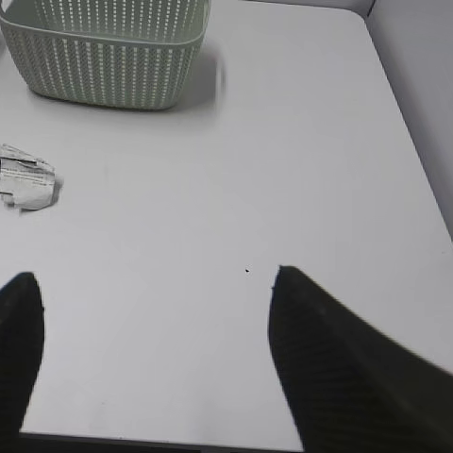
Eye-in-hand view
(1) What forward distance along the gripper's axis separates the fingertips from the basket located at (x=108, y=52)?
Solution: 35.7 centimeters
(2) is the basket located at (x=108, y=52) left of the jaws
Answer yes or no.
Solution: Yes
